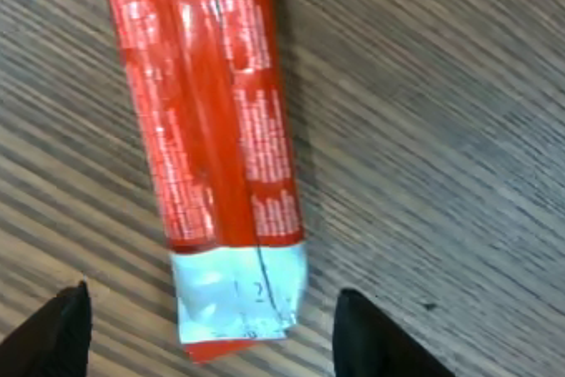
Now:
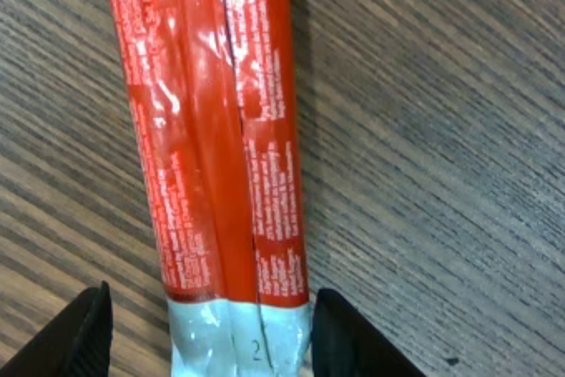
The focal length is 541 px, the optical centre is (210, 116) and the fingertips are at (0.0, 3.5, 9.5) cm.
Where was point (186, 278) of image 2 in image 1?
[189, 229]
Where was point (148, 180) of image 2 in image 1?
[147, 138]
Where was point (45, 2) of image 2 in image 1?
out of view
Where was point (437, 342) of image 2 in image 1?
[415, 289]
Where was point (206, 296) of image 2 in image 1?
[208, 245]
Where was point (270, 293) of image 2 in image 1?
[268, 234]
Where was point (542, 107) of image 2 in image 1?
[499, 58]
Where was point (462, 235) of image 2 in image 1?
[432, 184]
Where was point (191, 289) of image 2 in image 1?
[194, 240]
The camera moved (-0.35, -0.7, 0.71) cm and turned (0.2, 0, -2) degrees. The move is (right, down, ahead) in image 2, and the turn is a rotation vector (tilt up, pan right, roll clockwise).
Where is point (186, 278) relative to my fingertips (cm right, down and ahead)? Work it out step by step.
In image 1: (189, 229)
Lens distortion: small
Without the rotation = (189, 229) rotated by (-0.2, 0, 2) degrees = (185, 230)
Disparity in y = 230 - 278 = -48 px
Pixels from centre = 230 - 116 = 114 px
Depth = (focal length * move down - pixels from centre * move ahead) / disparity = (541 * (-0.7) - 114 * 0.71) / (-48) = (-378.7 - 80.94) / (-48) = -459.64 / (-48) = 9.6 cm
Right of the camera = (x - centre x) * depth / focal length = (186 - 210) * 9.6 / 541 = -0.4 cm
Down from the camera = (y - centre y) * depth / focal length = (278 - 116) * 9.6 / 541 = 2.9 cm
Offset = (right, down, depth) - fingertips = (-0.4, 2.9, 9.6) - (0.0, 3.5, 9.5) = (-0.4, -0.6, 0.1) cm
Between the fingers? yes
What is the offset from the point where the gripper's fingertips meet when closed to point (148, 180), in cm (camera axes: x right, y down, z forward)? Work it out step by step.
In image 1: (147, 138)
Lens distortion: small
Without the rotation = (147, 138) rotated by (-0.2, 0, 2) degrees = (146, 138)
Disparity in y = 138 - 180 = -42 px
Pixels from centre = 138 - 116 = 22 px
Depth = (focal length * move down - pixels from centre * move ahead) / disparity = (541 * (-0.7) - 22 * 0.71) / (-42) = (-378.7 - 15.62) / (-42) = -394.32 / (-42) = 9.4 cm
Right of the camera = (x - centre x) * depth / focal length = (148 - 210) * 9.4 / 541 = -1.1 cm
Down from the camera = (y - centre y) * depth / focal length = (180 - 116) * 9.4 / 541 = 1.1 cm
Offset = (right, down, depth) - fingertips = (-1.1, 1.1, 9.4) - (0.0, 3.5, 9.5) = (-1.1, -2.4, -0.1) cm
Between the fingers? no
